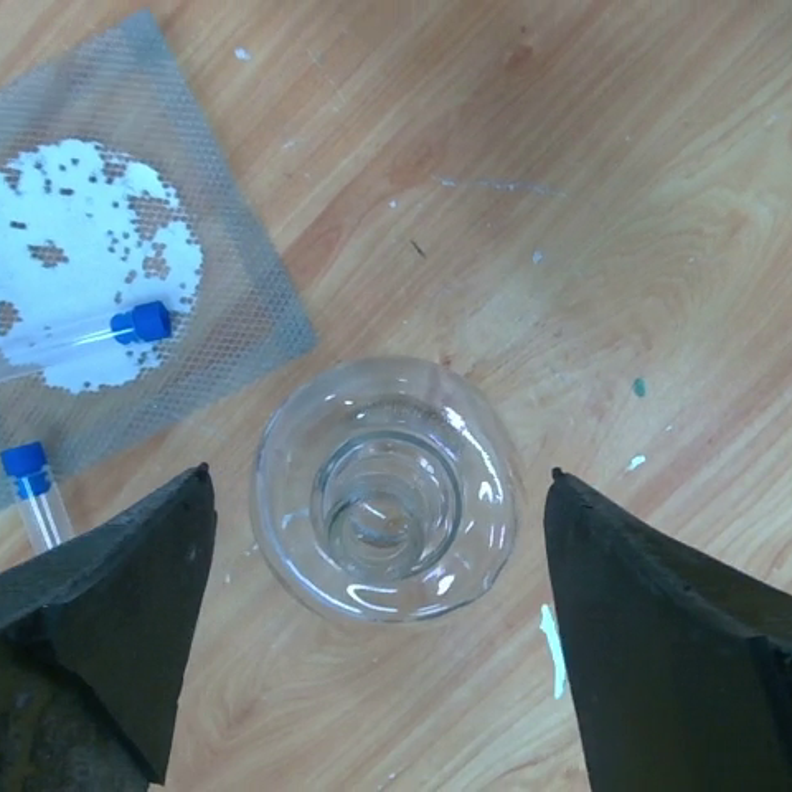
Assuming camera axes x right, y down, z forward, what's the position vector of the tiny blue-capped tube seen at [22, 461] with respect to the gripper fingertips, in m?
(-0.116, 0.001, 0.079)

